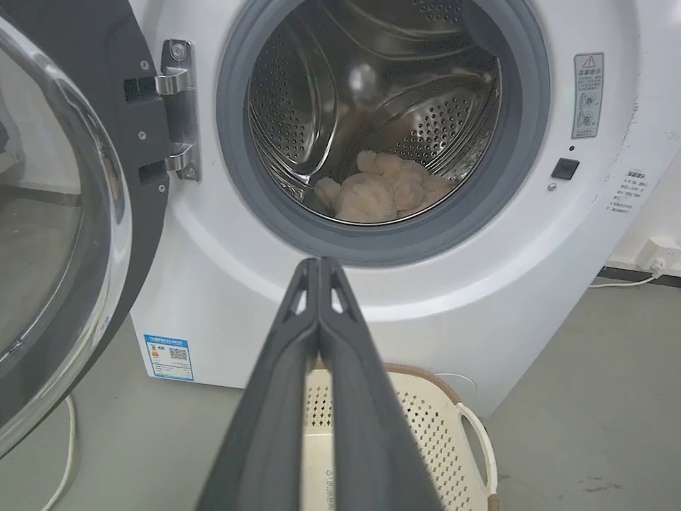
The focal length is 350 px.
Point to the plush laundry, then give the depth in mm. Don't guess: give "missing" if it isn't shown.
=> x=380, y=191, 630 millimetres
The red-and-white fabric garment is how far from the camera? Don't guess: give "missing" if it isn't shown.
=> missing
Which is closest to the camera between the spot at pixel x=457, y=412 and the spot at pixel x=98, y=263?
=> The spot at pixel x=98, y=263, it seems.
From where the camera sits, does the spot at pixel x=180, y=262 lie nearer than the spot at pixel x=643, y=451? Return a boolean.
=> True
